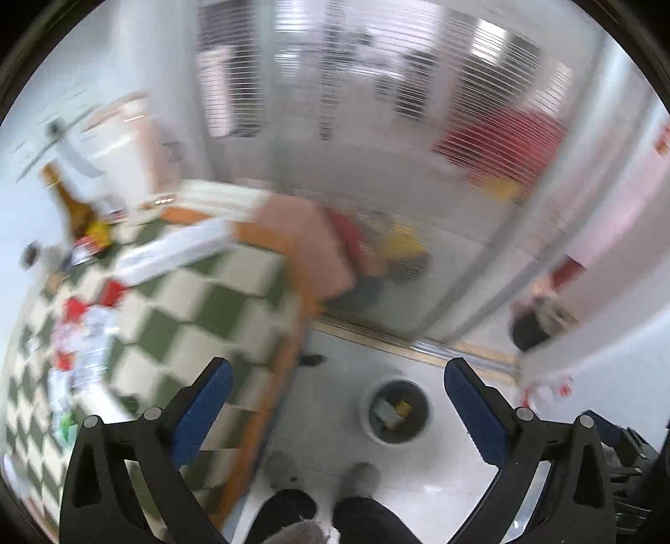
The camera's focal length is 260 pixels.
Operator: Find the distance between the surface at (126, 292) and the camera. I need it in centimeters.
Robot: 31.6 cm
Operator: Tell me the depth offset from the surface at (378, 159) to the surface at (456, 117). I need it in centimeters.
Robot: -13.0 cm
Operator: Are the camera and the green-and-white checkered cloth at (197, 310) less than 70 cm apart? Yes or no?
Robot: yes
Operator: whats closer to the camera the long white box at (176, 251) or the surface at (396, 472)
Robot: the long white box at (176, 251)
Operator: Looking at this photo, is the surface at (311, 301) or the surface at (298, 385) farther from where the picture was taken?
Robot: the surface at (298, 385)
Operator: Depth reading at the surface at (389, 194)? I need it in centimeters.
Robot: 51.4 cm
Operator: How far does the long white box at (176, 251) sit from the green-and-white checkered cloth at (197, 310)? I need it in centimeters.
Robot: 10.3 cm
